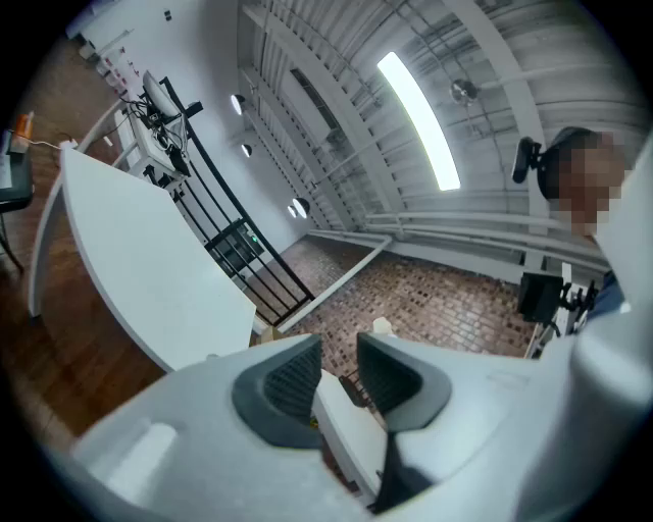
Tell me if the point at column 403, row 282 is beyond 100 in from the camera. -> no
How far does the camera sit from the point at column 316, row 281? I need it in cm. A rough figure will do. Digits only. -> 274
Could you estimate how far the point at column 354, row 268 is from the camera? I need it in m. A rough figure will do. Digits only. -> 2.16
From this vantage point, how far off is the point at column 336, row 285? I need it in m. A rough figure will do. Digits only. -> 2.08
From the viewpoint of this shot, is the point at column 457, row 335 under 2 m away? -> yes
